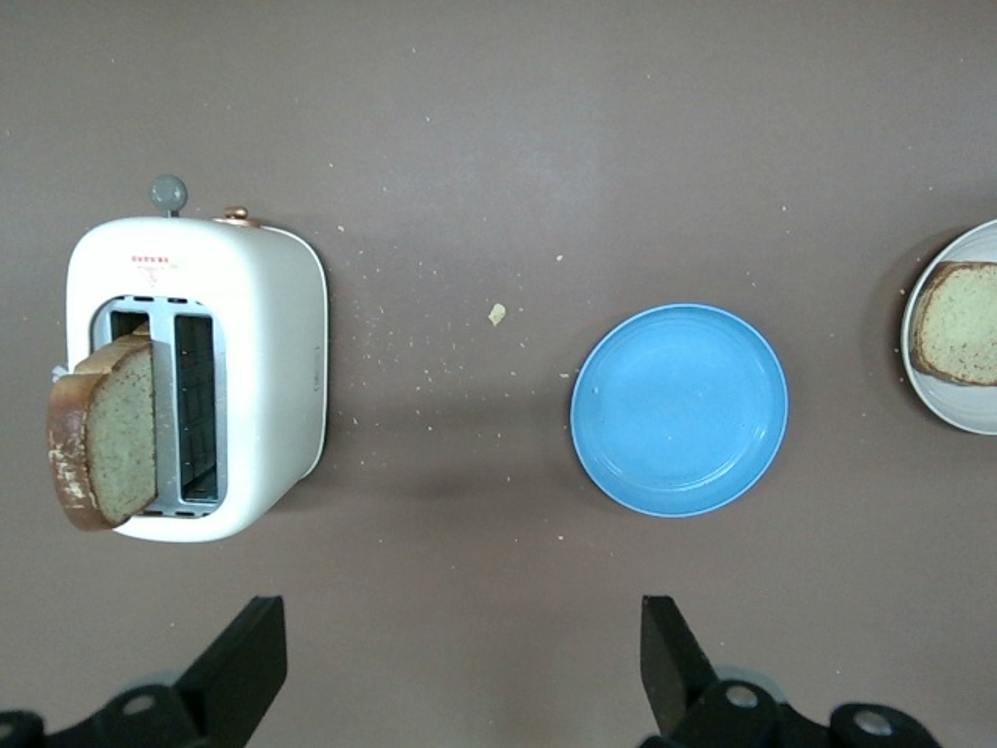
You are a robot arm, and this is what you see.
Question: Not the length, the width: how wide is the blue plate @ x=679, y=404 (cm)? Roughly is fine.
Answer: 20 cm.

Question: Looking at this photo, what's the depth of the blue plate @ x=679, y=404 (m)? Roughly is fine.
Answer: 0.56 m.

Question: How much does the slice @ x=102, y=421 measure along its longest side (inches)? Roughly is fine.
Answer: 4 in.

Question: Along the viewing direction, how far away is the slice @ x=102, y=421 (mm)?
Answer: 343 mm.

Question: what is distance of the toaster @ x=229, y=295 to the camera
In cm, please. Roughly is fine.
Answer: 39 cm.

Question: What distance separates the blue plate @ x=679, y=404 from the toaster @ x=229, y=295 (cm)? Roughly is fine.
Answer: 39 cm.

